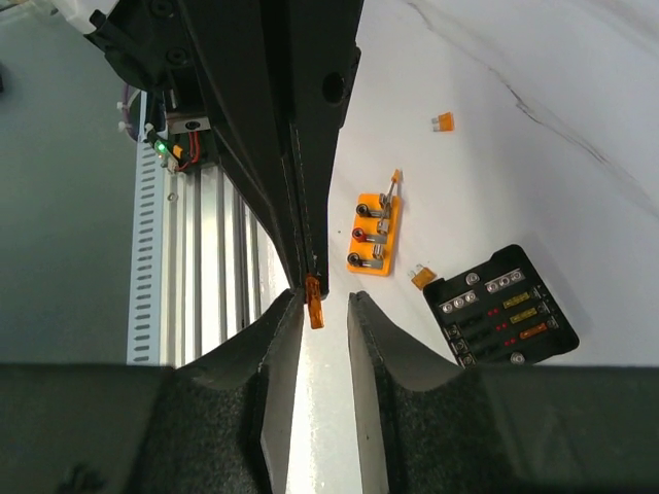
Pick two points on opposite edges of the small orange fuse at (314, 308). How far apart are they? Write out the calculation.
True span ≈ 2.0 cm
Edge pixels: (311, 275), (317, 329)
Span in pixels = √((317 − 311)² + (329 − 275)²) = 54 px
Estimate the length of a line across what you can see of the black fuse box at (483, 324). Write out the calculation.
True span ≈ 8.5 cm
Edge pixels: (447, 343), (549, 292)
Span in pixels = √((549 − 447)² + (343 − 292)²) = 114 px
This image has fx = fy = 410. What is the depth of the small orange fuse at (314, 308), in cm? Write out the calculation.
Distance from the camera = focal length × true span / span in pixels = 410 × 2.0 / 54 = 15.2 cm
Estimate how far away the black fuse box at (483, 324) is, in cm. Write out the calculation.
Distance from the camera = focal length × true span / span in pixels = 410 × 8.5 / 114 = 30.6 cm
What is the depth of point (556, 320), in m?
0.297
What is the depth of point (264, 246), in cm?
41.7
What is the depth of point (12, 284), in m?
0.500
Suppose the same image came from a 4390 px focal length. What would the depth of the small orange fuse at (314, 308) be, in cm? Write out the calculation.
Distance from the camera = focal length × true span / span in pixels = 4390 × 2.0 / 54 = 162.6 cm
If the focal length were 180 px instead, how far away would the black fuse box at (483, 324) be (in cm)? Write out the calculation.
Distance from the camera = focal length × true span / span in pixels = 180 × 8.5 / 114 = 13.4 cm
